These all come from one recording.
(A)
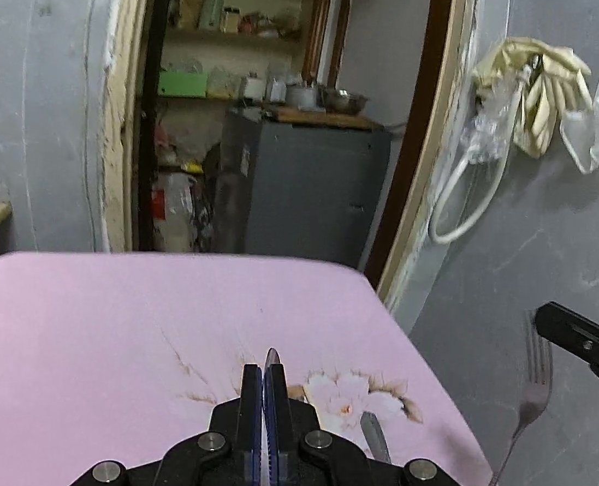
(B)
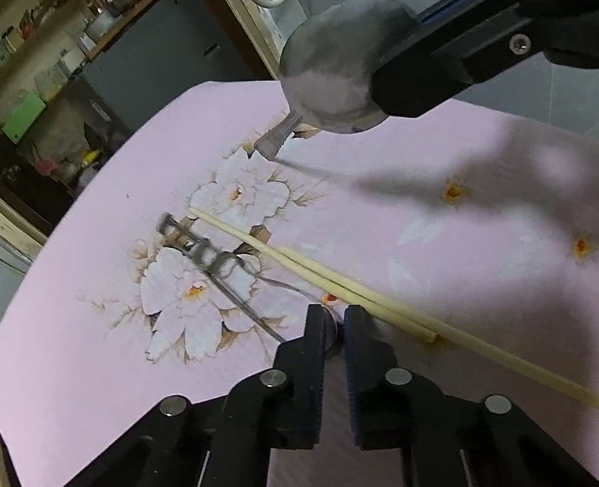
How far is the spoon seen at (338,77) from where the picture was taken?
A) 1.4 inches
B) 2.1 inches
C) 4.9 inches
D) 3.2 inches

D

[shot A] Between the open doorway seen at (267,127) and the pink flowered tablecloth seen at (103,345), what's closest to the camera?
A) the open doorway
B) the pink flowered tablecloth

B

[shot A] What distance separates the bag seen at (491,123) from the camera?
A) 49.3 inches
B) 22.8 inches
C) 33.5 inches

B

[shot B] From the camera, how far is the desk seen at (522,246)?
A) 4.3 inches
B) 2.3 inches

A

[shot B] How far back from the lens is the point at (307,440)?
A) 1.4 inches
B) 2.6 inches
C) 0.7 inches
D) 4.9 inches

B

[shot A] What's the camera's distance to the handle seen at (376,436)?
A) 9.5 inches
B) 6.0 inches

A

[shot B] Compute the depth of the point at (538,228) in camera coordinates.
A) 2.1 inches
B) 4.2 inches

B

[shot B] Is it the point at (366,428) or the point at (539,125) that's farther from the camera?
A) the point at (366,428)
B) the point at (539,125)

B

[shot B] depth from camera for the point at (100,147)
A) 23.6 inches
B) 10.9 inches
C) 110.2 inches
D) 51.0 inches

D

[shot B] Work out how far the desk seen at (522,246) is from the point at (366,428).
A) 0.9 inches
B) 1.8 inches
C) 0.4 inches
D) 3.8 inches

D

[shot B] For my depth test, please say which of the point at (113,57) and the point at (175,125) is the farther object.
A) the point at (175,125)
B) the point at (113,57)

B

